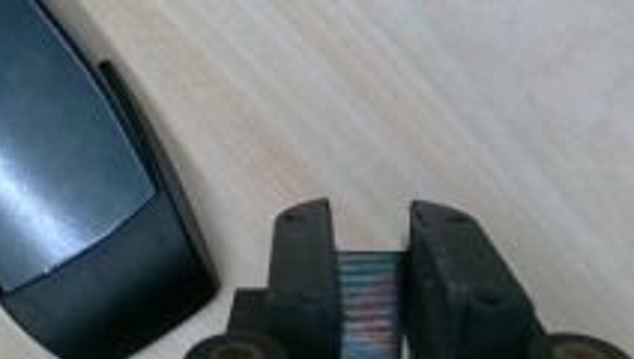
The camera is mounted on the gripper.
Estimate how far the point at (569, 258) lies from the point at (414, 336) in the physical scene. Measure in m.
0.075
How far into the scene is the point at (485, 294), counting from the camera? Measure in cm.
7.5
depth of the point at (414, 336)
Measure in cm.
9.3
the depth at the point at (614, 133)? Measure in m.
0.155
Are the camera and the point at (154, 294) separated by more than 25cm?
no
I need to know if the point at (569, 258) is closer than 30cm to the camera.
yes
